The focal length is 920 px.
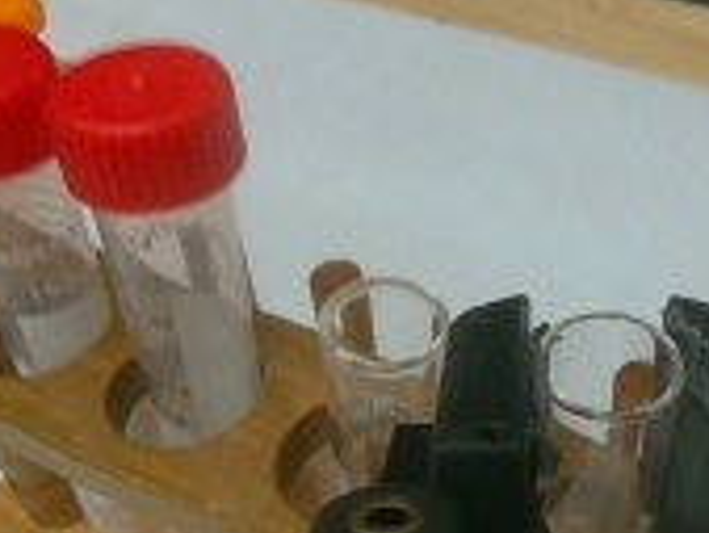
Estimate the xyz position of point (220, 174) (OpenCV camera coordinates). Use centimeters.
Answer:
(-1.5, -1.0, 11.0)

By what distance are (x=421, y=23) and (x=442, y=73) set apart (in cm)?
4.0

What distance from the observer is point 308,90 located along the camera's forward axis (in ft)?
1.166

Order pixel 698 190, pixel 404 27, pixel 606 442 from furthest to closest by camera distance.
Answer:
1. pixel 404 27
2. pixel 698 190
3. pixel 606 442

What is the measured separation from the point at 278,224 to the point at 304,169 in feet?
0.093

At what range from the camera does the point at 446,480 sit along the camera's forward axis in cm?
7.3

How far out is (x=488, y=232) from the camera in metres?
0.283

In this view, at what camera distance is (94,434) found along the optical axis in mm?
133

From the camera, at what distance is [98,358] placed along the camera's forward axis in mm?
143

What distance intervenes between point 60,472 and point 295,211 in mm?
174

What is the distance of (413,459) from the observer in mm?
89

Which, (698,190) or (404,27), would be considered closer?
(698,190)

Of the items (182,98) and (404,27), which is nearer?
(182,98)

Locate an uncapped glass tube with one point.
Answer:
(606, 459)

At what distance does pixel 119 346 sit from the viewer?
0.145 meters

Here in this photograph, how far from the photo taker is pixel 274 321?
145 millimetres

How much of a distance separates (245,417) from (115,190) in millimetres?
40

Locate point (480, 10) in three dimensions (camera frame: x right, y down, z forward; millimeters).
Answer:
(60, -119, 429)
